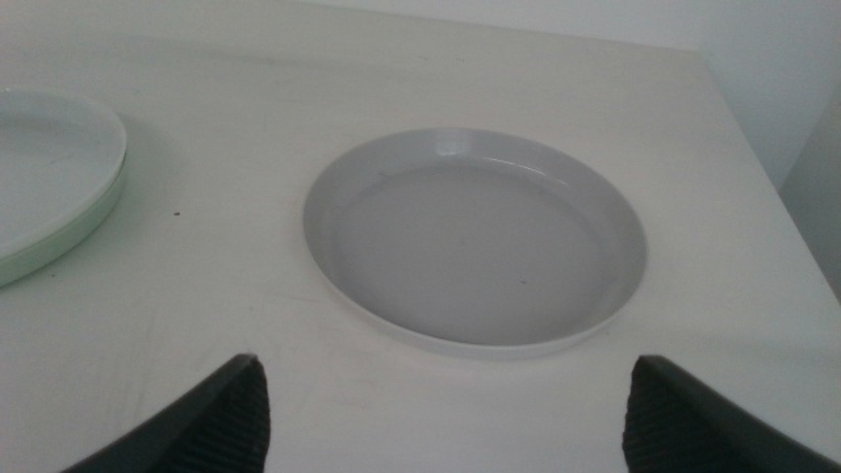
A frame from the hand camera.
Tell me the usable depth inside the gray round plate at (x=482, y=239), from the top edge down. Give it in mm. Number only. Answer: 16
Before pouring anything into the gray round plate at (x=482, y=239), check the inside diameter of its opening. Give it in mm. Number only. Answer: 165
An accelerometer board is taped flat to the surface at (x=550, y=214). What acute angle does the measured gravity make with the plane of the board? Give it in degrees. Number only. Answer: 89
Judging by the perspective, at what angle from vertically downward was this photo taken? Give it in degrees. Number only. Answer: 51
